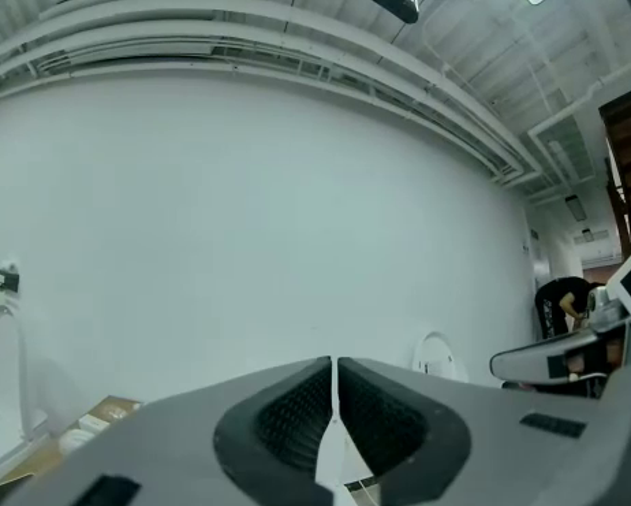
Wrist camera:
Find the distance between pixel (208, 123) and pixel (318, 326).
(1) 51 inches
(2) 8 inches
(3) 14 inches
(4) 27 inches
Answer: 1
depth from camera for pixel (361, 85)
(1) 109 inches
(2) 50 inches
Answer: 2
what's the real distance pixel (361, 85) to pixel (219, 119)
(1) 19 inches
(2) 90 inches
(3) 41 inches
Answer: 3
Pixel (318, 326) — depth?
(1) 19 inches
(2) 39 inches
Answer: 2
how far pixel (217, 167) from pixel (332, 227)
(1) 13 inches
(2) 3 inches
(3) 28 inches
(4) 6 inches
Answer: 3
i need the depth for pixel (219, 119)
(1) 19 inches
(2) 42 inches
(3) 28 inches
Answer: 2
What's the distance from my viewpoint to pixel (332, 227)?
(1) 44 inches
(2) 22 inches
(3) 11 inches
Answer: 1
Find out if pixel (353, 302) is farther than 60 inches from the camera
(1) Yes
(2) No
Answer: 2
